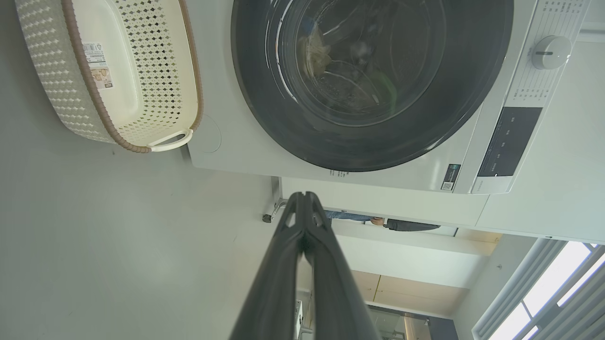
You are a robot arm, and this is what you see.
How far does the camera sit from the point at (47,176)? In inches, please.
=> 14.1 inches
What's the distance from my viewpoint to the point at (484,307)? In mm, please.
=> 3723 millimetres
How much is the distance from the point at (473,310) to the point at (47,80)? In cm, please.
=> 566.8 centimetres
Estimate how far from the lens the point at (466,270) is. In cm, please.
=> 379.2 centimetres
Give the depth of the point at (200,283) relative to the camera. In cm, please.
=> 82.9 centimetres
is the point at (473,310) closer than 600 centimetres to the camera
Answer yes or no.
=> Yes
